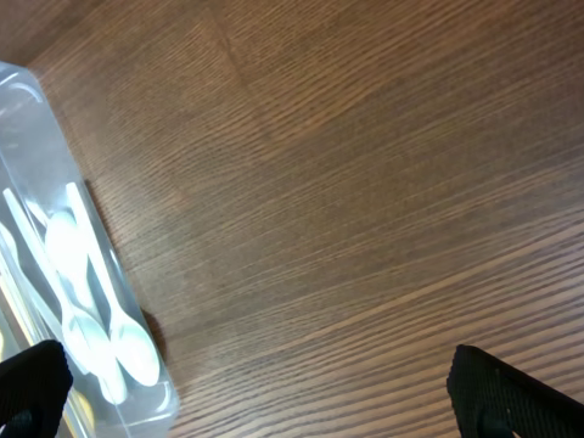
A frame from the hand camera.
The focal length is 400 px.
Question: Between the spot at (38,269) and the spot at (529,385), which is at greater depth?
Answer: the spot at (38,269)

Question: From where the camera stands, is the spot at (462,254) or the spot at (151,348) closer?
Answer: the spot at (462,254)

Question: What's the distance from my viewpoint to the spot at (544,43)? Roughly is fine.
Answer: ~22 cm

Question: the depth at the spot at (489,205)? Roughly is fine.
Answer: ~24 cm

